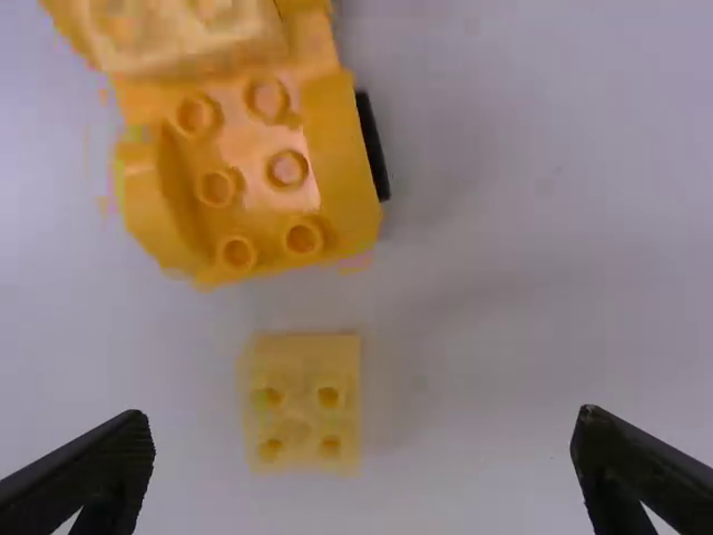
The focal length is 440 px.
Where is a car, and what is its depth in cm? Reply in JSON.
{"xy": [251, 190], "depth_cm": 10.0}
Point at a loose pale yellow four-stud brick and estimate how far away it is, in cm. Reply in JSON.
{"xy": [302, 402], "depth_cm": 12.1}
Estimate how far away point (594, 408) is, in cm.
8.8
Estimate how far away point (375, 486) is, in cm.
15.6
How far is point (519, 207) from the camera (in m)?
0.122
